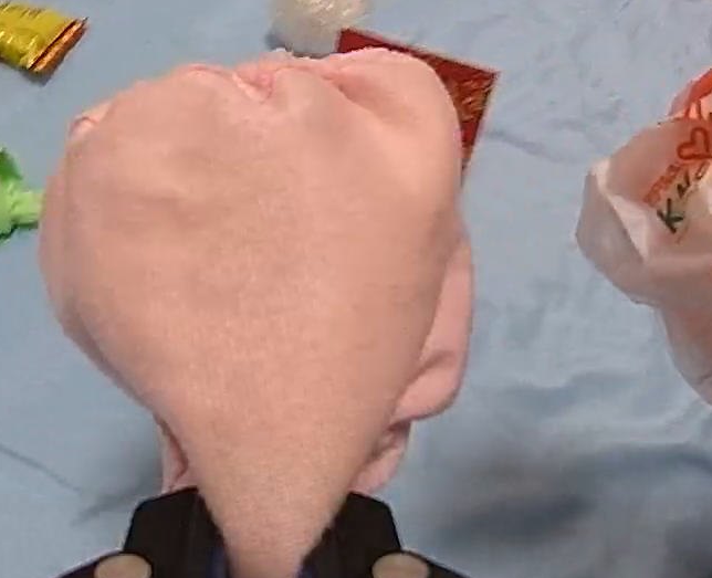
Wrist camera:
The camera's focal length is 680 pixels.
Question: Is point (584, 413) set back farther from the camera than the pink cloth seen at (259, 265)? Format: JSON
Answer: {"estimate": true}

Question: Between the yellow wrapper seen at (14, 35) and point (20, 569), which is at greater depth? Format: JSON
Answer: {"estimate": "yellow wrapper seen at (14, 35)"}

Question: Depth estimate for point (632, 121), please. [inches] Format: JSON
Answer: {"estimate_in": 18.8}

Question: how far is it the pink cloth seen at (259, 265) to the yellow wrapper seen at (14, 35)
[inches] Format: JSON
Answer: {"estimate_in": 16.3}

Question: I want the one farther from the camera, point (672, 464) or point (667, 249). Format: JSON
Answer: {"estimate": "point (672, 464)"}

